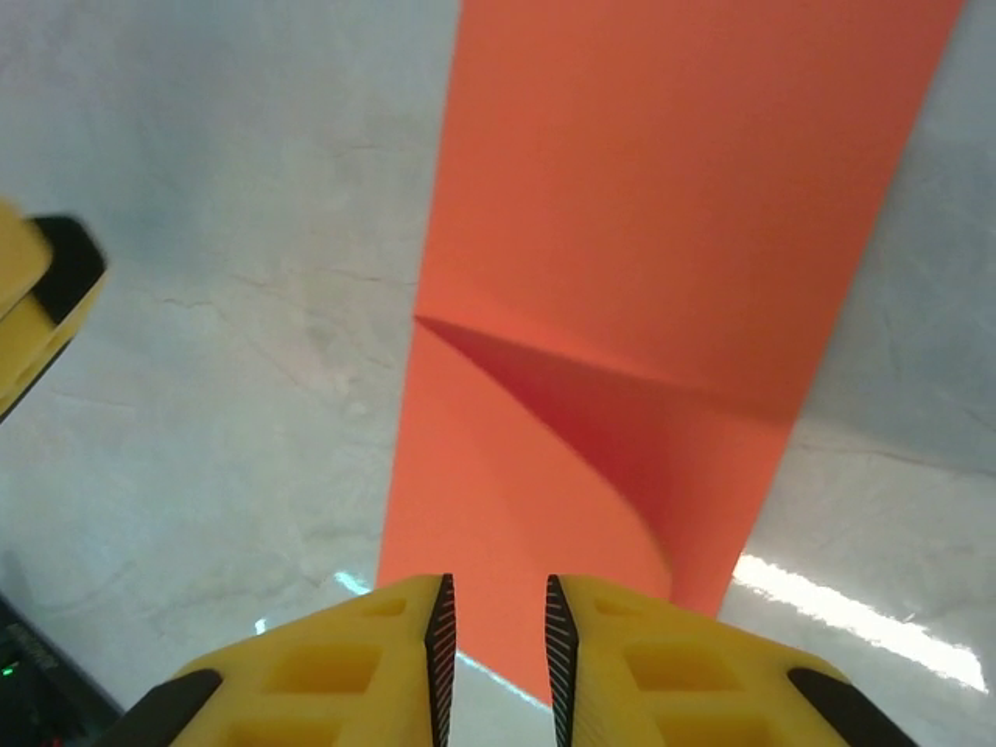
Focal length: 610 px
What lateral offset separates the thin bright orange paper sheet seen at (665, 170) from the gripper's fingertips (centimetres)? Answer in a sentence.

Lining my fingers up with the thin bright orange paper sheet takes a sideways move of 3.4 centimeters right.

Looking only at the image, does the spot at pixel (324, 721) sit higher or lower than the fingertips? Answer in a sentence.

In the image, the spot at pixel (324, 721) appears lower than the fingertips.

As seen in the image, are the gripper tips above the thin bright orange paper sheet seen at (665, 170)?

No.

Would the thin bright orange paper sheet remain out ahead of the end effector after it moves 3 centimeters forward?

yes

